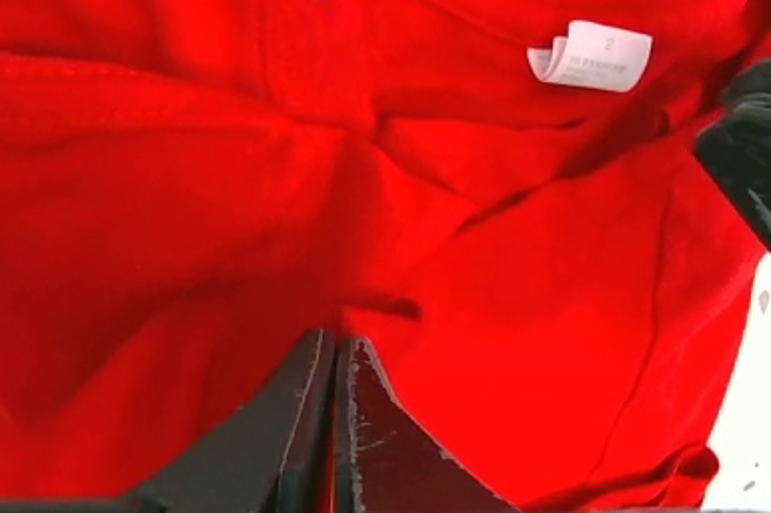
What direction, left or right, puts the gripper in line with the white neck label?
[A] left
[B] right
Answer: [B]
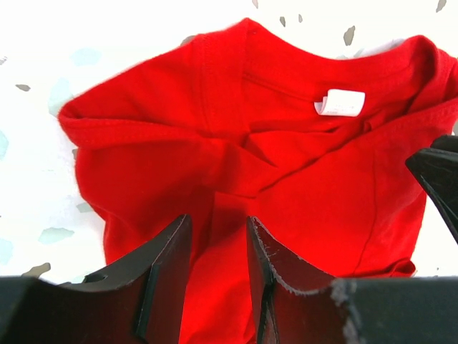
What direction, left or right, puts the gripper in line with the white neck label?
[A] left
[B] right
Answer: [B]
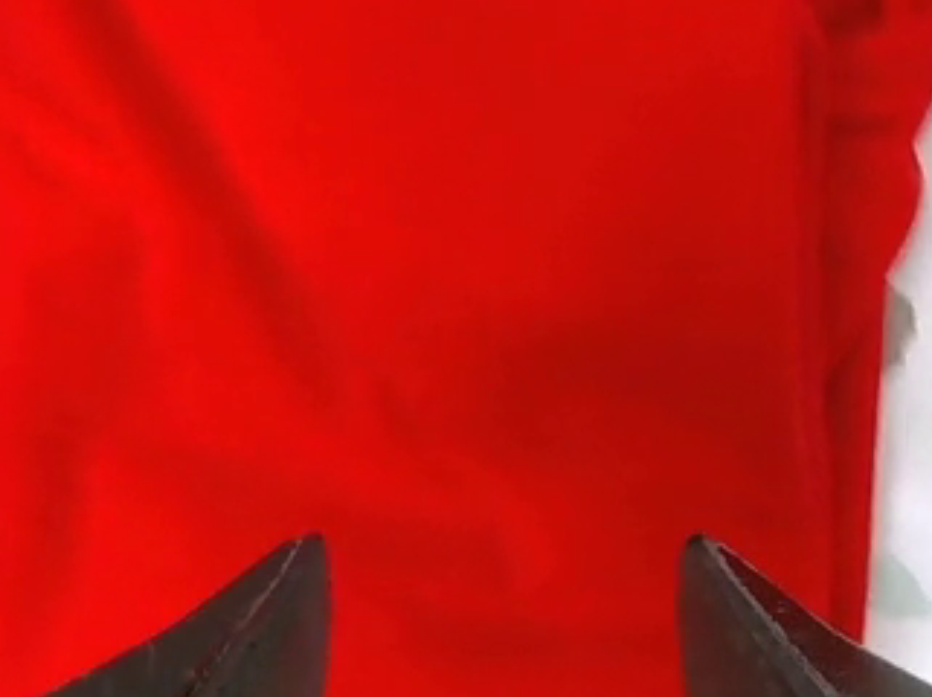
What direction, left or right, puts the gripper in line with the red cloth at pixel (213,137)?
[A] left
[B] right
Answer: [A]
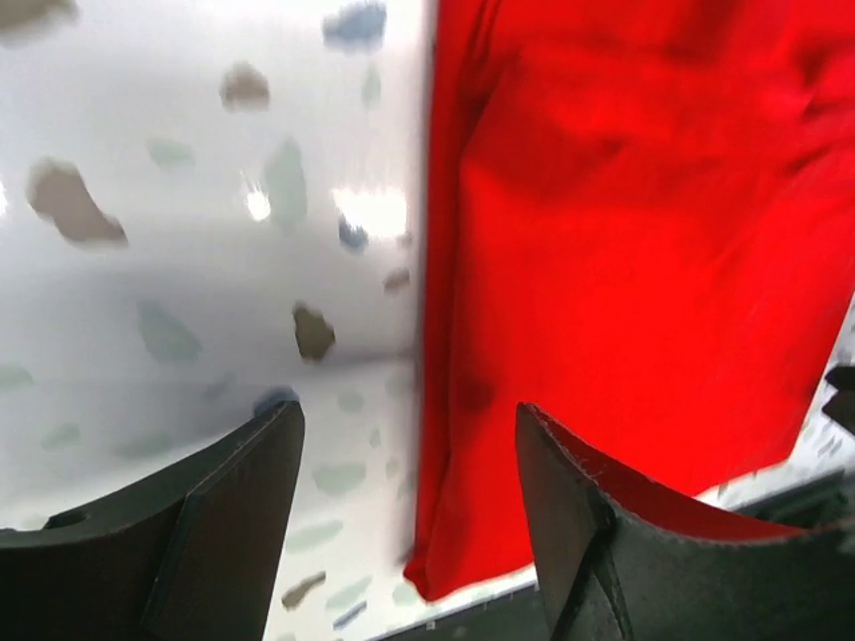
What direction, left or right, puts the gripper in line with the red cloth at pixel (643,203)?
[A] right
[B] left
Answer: [A]
